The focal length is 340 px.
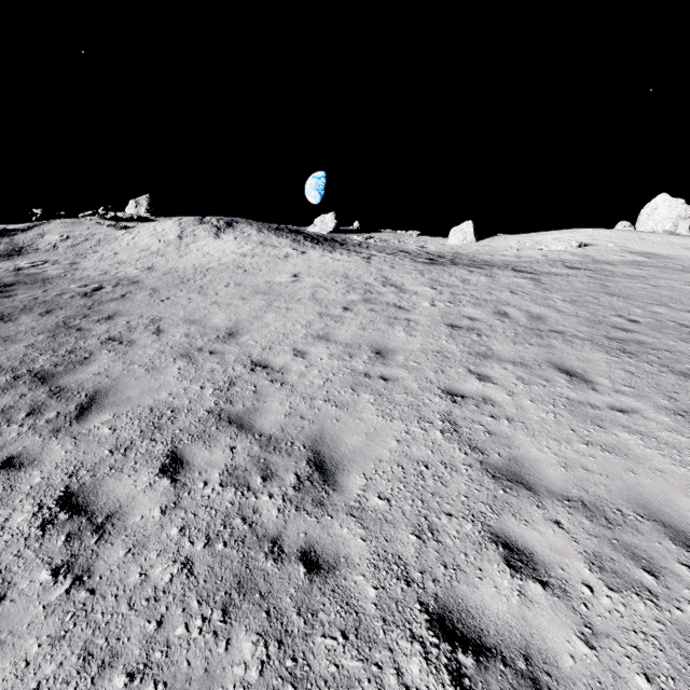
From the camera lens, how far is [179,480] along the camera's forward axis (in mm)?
4270

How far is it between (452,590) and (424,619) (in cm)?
39

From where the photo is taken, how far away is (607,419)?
5738 millimetres

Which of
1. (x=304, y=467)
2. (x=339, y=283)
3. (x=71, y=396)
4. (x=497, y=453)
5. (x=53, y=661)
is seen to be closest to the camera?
(x=53, y=661)

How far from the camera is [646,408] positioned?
6.07m

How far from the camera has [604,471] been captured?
15.1ft

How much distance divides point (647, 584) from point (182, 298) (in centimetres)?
1380

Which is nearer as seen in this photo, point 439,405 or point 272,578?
point 272,578

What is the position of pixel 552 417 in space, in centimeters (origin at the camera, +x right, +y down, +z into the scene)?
(349, 122, 580)

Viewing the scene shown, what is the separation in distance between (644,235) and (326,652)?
34.7 metres

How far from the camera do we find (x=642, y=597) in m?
3.09

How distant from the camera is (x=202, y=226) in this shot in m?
30.2

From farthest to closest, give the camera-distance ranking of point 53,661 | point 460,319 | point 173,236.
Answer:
point 173,236 > point 460,319 > point 53,661

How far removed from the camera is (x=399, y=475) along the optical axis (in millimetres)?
4484

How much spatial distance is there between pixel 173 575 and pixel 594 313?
13.1 m

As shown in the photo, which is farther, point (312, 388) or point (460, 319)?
point (460, 319)

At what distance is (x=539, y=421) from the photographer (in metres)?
5.72

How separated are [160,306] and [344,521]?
1061cm

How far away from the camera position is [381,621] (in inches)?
114

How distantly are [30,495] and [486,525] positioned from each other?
16.9 feet

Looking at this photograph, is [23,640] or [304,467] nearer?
[23,640]

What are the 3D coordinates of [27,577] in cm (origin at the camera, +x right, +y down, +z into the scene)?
(-284, 208, 308)

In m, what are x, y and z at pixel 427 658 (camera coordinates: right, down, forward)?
(0.63, 2.41, 2.65)
